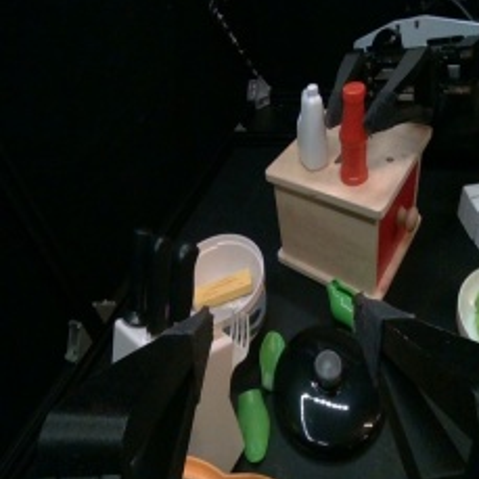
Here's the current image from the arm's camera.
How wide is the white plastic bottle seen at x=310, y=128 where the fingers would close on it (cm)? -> 2.9
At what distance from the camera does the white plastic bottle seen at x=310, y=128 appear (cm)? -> 34.4
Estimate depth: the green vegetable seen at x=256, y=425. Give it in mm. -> 322
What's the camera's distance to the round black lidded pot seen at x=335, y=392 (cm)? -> 31.3
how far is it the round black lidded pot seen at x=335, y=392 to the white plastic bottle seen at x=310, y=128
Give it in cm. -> 20.2
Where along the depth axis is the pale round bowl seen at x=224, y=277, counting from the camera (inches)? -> 16.7
